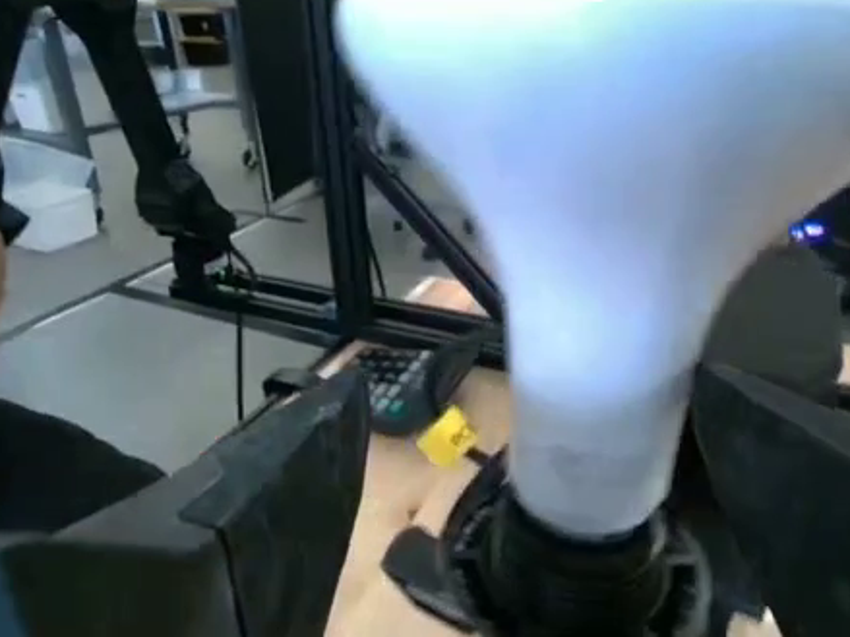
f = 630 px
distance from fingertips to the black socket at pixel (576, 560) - 4.1 cm.
